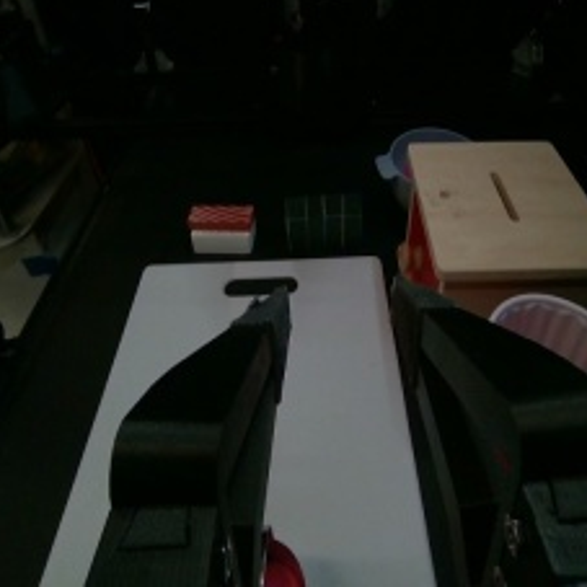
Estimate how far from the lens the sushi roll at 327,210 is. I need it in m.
roughly 0.467 meters
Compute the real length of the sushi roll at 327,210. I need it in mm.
roughly 86 millimeters
